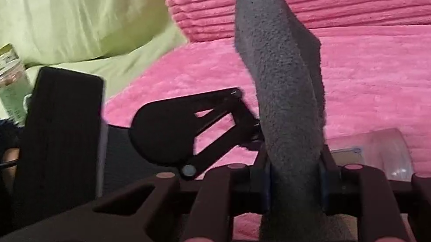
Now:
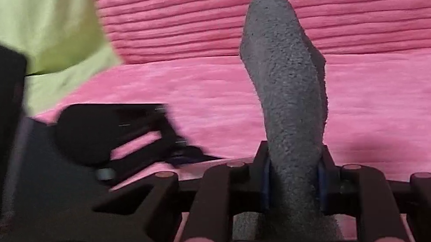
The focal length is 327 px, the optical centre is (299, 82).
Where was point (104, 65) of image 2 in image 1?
[171, 45]
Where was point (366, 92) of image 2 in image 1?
out of view
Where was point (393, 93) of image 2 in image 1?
out of view
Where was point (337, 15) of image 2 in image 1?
out of view
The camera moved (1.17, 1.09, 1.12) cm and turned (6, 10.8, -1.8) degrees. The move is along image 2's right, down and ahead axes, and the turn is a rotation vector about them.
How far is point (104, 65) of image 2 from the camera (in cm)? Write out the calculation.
Match in image 1: (171, 45)
Lens distortion: too large to triangulate
Depth ≈ 58.7 cm
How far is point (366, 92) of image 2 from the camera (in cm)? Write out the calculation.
Match in image 1: out of view, so can't triangulate
Depth ≈ 40.1 cm
